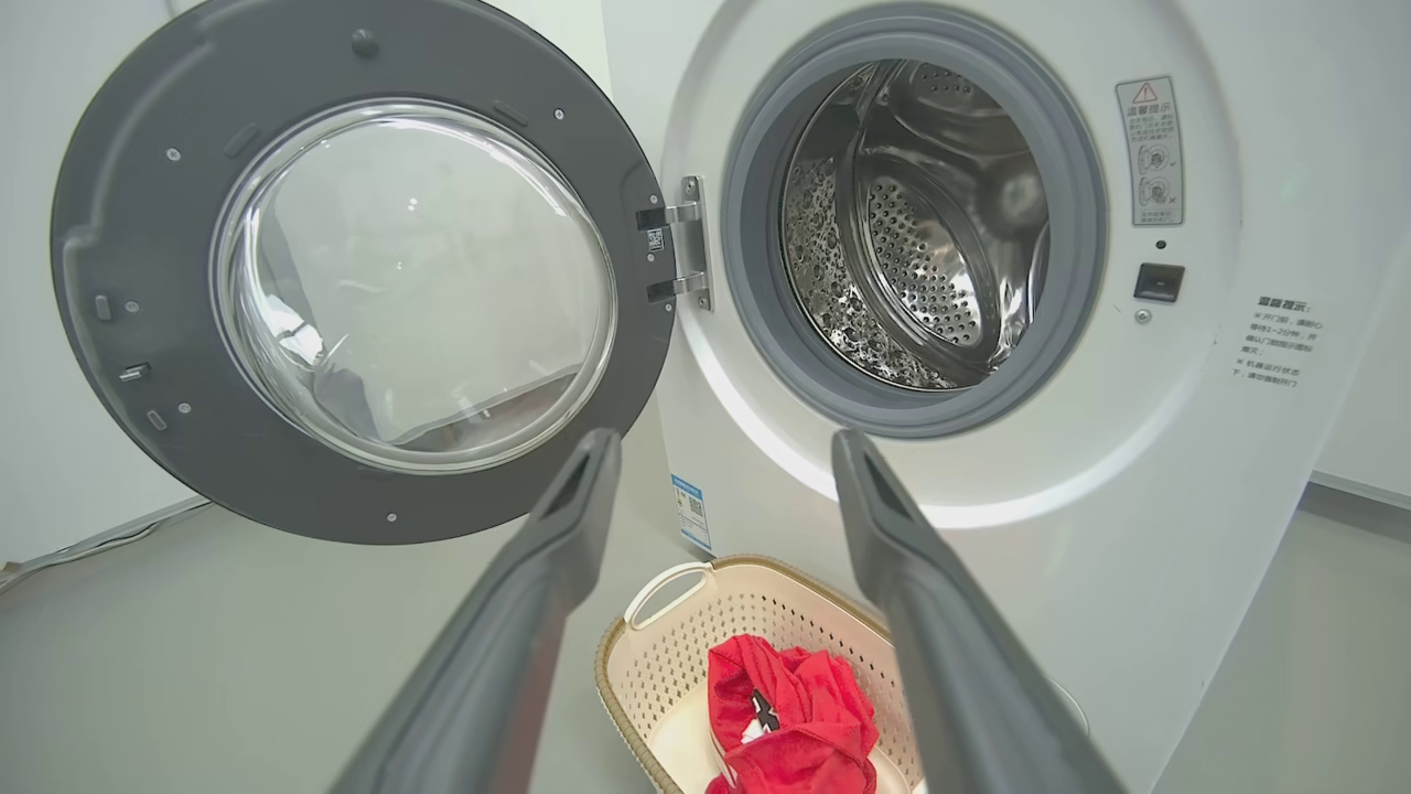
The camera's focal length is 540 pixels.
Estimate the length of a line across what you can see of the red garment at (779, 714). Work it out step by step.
True size ≈ 14.8 cm
Edges: (710, 714), (872, 714)
Size in the image = 872 − 710 = 162 px
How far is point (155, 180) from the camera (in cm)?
30.9
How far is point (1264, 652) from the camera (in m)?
0.57
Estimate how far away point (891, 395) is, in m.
0.49
